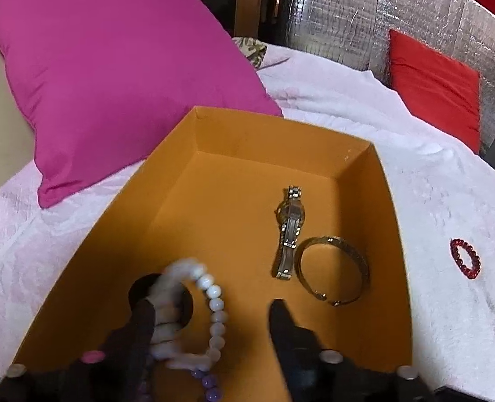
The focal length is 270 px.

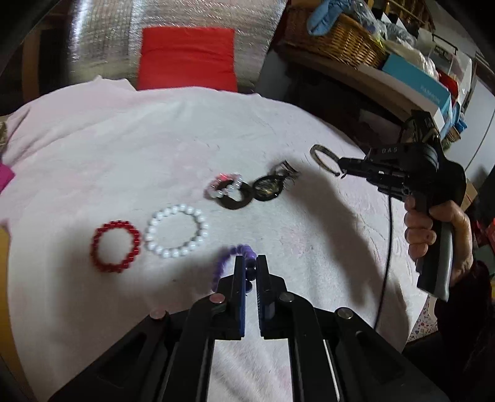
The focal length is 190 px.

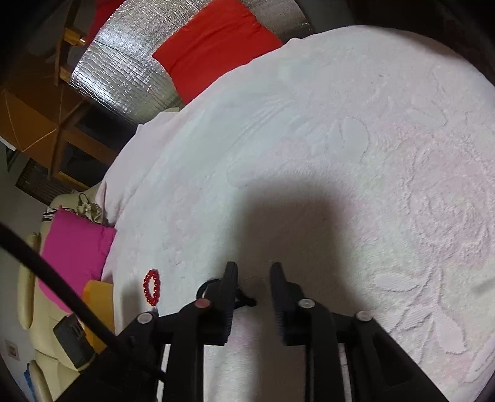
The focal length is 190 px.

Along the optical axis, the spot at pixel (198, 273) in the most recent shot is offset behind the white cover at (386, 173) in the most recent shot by eight centimetres.
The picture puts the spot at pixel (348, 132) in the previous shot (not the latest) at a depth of eighty-two centimetres.
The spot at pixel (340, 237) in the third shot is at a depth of thirteen centimetres.
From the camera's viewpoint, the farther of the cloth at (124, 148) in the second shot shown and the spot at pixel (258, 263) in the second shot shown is the cloth at (124, 148) in the second shot shown.
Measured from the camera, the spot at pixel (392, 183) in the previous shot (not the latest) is twenty-one centimetres away.
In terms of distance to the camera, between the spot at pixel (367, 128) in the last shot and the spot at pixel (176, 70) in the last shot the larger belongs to the spot at pixel (176, 70) in the last shot.
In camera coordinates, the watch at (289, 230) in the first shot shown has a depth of twenty-three centimetres.
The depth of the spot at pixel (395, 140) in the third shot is twelve centimetres.
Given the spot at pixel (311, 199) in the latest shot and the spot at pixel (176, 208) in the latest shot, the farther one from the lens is the spot at pixel (176, 208) in the latest shot.
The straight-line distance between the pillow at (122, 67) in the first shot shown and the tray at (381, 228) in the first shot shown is thirty centimetres.
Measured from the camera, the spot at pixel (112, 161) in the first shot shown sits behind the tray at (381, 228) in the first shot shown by six centimetres.
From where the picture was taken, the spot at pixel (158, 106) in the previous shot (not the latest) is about thirty-eight centimetres away.
